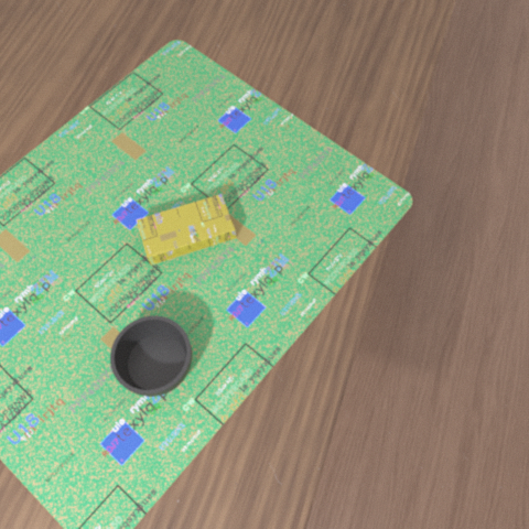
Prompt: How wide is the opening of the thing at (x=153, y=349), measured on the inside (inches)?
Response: 3

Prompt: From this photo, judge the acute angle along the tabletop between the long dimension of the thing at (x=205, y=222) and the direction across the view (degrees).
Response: 19

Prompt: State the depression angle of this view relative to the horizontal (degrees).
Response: 65

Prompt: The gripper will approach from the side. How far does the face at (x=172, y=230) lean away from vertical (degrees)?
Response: 90

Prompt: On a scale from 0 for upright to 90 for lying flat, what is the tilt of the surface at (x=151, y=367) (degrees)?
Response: 90

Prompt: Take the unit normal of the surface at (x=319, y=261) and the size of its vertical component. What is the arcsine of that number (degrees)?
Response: 90

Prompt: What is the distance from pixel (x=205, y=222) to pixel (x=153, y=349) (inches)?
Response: 6

